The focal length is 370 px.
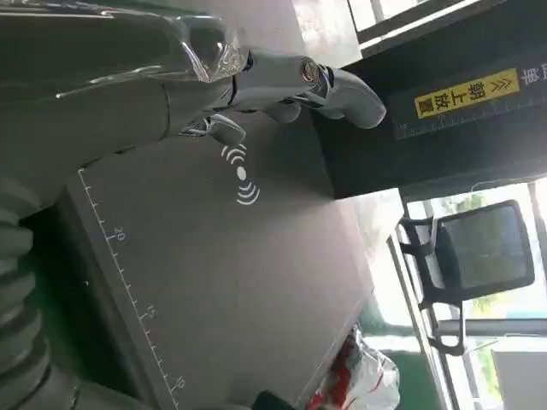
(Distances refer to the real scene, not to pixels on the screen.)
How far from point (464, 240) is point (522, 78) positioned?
2.950 ft

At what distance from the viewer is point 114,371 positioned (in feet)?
0.755

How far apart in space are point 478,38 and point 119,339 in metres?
0.389

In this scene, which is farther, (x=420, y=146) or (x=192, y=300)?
(x=420, y=146)

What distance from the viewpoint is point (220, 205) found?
31.3 centimetres

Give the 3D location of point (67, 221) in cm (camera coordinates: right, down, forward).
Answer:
(-11.7, 0.9, 21.4)

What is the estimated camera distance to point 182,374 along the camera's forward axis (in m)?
0.249

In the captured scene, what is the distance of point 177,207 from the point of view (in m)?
0.274

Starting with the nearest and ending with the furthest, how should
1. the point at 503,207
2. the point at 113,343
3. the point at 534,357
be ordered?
the point at 113,343, the point at 503,207, the point at 534,357

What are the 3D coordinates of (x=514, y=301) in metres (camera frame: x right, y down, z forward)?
(1.409, 0.567, 2.038)

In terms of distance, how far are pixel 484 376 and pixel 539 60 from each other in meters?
2.477

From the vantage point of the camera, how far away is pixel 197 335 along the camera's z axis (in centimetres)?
26.6

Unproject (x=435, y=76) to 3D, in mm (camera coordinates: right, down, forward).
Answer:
(162, -128, 355)

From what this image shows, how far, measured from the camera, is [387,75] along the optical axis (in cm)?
37.4

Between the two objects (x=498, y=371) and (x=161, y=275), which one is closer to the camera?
(x=161, y=275)

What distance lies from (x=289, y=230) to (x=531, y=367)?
2371mm

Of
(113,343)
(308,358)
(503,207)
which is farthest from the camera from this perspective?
(503,207)

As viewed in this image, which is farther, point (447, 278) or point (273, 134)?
point (447, 278)

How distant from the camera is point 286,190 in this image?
398 millimetres

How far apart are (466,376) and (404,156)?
2.437 m

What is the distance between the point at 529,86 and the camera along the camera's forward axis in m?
0.327

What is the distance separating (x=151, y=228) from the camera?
0.824ft

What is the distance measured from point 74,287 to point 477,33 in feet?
1.284
